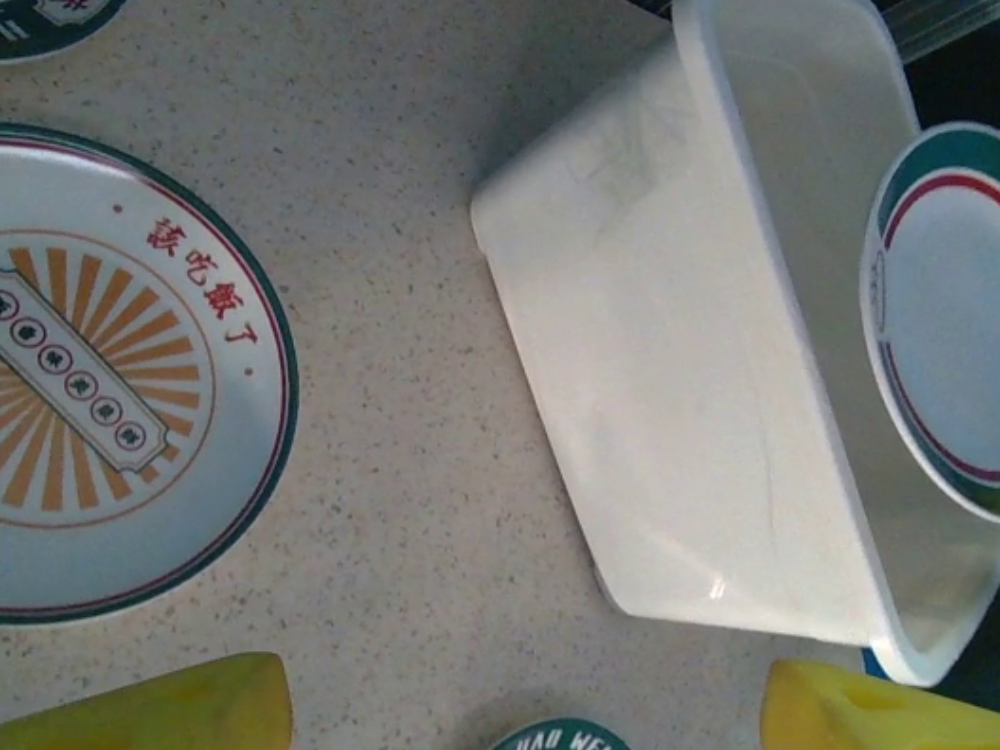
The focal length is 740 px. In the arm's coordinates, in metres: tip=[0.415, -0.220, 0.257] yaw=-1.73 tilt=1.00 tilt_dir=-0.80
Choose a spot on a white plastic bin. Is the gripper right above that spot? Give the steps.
White plastic bin: pixel (671, 243)
Where the gripper would land: (76, 647)
Gap right in the picture ≈ 0.177 m
Gap up in the picture ≈ 0.171 m
Picture right, in the arm's axes = (cos(yaw), sin(yaw)) = (cos(-1.73), sin(-1.73)) = (-0.159, -0.987)
Picture up, in the arm's axes = (-sin(yaw), cos(yaw)) = (0.987, -0.159)
Move = gap right * picture right + gap up * picture up = 0.177 * (-0.159, -0.987) + 0.171 * (0.987, -0.159) = (0.141, -0.202) m
Target = tip + move = (0.415, -0.220) + (0.141, -0.202) = (0.556, -0.422) m
Distance to move = sqrt(0.141^2 + (-0.202)^2) = 0.246 m
Lined up (within 0.02 m)? 0.246 >= 0.02, so no
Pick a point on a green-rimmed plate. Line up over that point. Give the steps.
Green-rimmed plate: pixel (987, 294)
Where the gripper would land: (76, 647)
Gap right in the picture ≈ 0.321 m
Gap up in the picture ≈ 0.165 m
Picture right, in the arm's axes = (cos(yaw), sin(yaw)) = (cos(-1.73), sin(-1.73)) = (-0.159, -0.987)
Picture up, in the arm's axes = (-sin(yaw), cos(yaw)) = (0.987, -0.159)
Move = gap right * picture right + gap up * picture up = 0.321 * (-0.159, -0.987) + 0.165 * (0.987, -0.159) = (0.112, -0.343) m
Target = tip + move = (0.415, -0.220) + (0.112, -0.343) = (0.527, -0.563) m
Distance to move = sqrt(0.112^2 + (-0.343)^2) = 0.361 m
Lined up to begin with (within 0.02 m)? 0.361 >= 0.02, so no
